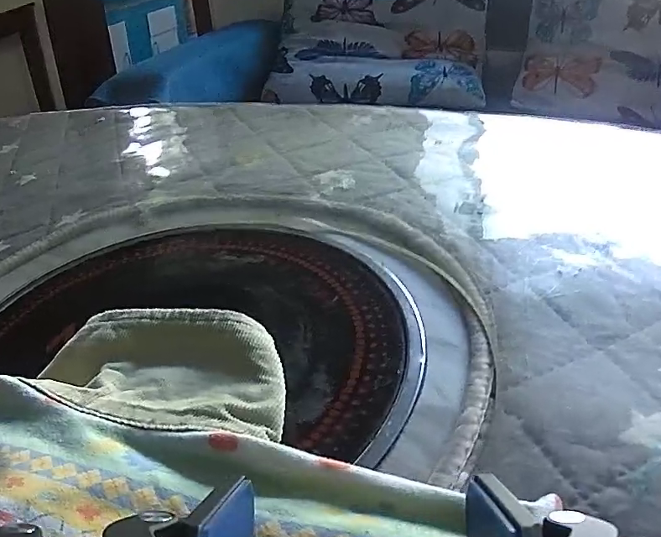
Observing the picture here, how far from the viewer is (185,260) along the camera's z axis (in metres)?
0.335

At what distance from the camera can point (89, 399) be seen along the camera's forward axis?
21.4 centimetres

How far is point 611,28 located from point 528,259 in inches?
58.50

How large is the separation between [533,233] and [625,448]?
155mm

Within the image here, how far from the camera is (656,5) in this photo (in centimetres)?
139.7

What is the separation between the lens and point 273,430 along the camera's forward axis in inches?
8.14

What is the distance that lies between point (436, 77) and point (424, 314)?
57.12 inches

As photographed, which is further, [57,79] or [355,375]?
[57,79]

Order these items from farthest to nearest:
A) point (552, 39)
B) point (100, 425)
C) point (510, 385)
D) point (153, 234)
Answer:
1. point (552, 39)
2. point (153, 234)
3. point (510, 385)
4. point (100, 425)

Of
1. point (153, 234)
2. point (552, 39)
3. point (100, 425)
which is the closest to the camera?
point (100, 425)

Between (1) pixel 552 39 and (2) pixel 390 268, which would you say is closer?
(2) pixel 390 268

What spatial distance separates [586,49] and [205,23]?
137.7 cm

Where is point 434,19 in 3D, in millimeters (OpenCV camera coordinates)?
(286, -712, 1652)

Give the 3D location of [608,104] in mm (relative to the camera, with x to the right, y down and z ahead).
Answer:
(721, -448, 1485)

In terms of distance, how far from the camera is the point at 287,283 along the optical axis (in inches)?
11.95

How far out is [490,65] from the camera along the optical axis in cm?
167.5

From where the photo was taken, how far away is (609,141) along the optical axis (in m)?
0.435

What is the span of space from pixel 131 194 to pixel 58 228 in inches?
2.32

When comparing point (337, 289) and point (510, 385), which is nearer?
point (510, 385)

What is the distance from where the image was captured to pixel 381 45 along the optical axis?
5.560ft

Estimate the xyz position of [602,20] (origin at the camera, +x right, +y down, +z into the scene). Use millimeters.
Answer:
(717, -687, 1471)

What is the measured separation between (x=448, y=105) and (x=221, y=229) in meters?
1.340

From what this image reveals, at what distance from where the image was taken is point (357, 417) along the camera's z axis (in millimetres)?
219
